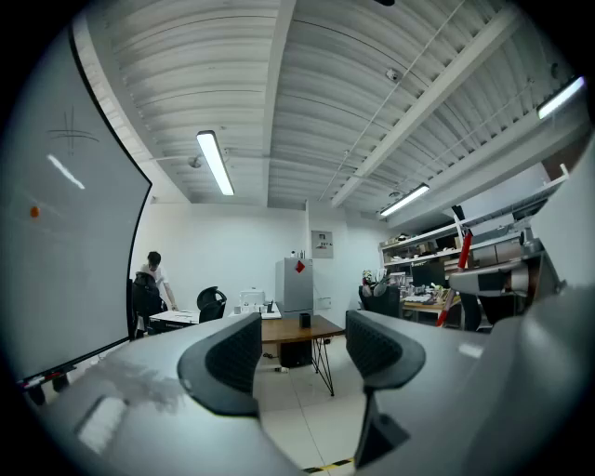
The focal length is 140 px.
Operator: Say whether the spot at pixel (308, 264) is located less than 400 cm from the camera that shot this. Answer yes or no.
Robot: Yes.
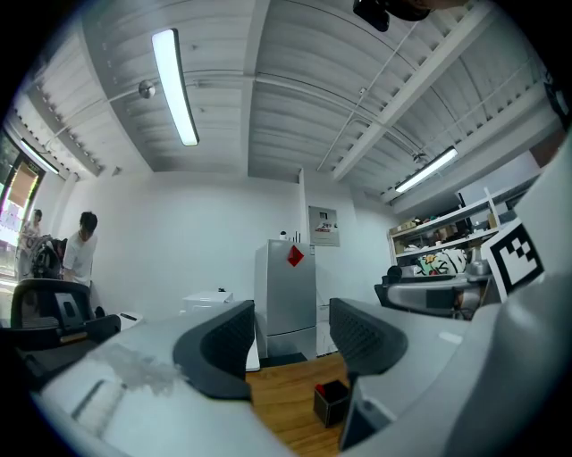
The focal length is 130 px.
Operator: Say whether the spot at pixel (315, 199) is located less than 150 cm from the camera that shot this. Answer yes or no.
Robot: No.
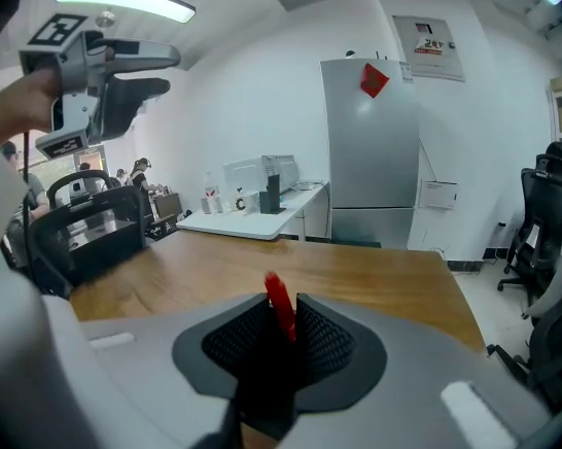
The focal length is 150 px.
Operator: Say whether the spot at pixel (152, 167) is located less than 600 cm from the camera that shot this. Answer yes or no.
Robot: Yes.
